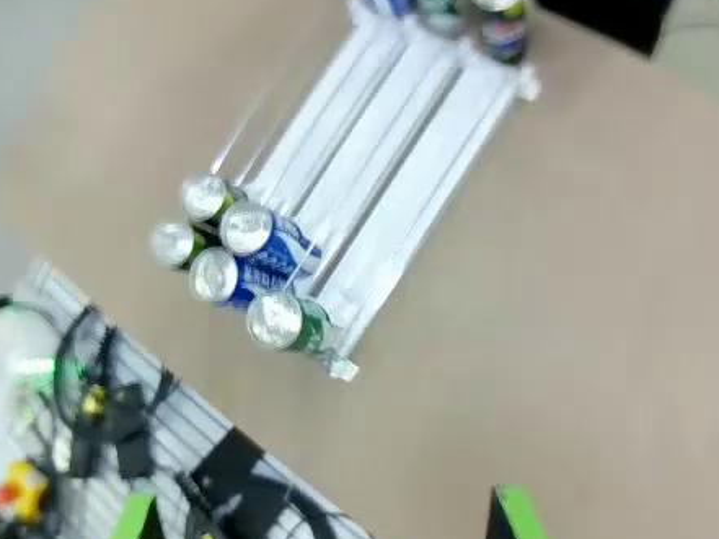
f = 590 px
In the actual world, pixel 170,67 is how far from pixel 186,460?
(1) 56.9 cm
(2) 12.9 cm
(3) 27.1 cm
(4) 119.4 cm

(1) 56.9 cm

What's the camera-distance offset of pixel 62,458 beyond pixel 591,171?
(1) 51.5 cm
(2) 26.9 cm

(2) 26.9 cm

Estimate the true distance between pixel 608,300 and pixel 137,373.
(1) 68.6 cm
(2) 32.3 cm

(1) 68.6 cm

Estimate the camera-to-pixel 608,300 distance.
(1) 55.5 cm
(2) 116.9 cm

(1) 55.5 cm

